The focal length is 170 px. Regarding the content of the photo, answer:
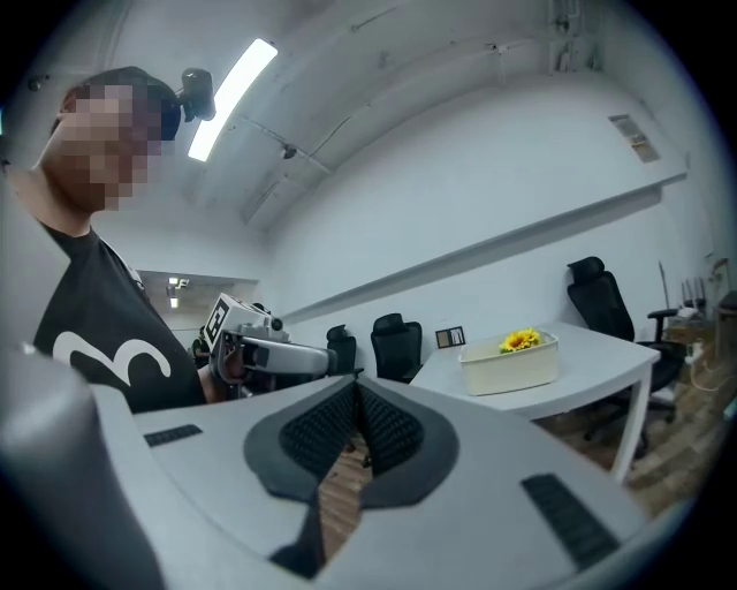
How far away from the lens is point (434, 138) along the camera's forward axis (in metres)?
1.196

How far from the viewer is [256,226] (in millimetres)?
2387

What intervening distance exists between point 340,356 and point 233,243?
209.6cm

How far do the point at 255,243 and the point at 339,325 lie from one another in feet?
6.011

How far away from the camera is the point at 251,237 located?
230.1cm

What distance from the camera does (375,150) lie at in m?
1.522

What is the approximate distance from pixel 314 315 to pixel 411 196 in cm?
168.3

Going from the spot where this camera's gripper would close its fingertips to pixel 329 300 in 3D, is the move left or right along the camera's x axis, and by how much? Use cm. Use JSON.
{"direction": "left", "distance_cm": 35.0}

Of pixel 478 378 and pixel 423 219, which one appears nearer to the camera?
pixel 478 378

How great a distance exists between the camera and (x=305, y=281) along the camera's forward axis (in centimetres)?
200.2

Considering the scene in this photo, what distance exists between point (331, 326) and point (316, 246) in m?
0.949

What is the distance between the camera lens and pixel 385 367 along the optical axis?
1407 millimetres

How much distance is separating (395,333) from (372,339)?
248 mm

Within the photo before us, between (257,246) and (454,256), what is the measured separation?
2.607 meters

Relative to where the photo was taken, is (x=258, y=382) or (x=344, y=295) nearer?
(x=258, y=382)

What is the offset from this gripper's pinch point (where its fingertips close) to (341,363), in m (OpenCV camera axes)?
(-0.201, 0.642, 1.540)

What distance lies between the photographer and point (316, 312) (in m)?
2.112

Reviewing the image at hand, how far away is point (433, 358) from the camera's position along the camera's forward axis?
111.1 centimetres

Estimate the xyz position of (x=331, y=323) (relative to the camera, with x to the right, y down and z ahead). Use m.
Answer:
(-0.364, 0.345, 1.977)

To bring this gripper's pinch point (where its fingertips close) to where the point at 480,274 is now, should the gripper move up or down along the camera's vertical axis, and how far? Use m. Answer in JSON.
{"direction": "up", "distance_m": 0.196}

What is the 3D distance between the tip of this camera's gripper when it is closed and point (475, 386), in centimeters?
59.6

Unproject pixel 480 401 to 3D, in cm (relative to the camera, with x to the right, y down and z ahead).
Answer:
(37.5, 34.3, 43.6)

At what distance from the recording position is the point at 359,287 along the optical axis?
5.303 feet

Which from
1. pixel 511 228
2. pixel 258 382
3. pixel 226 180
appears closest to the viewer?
pixel 258 382

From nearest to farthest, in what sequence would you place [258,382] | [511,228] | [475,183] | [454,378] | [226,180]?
[258,382] < [454,378] < [511,228] < [475,183] < [226,180]

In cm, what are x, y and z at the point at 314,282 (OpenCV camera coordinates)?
(-53.6, -11.9, 191.7)

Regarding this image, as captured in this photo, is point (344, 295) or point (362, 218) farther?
point (344, 295)
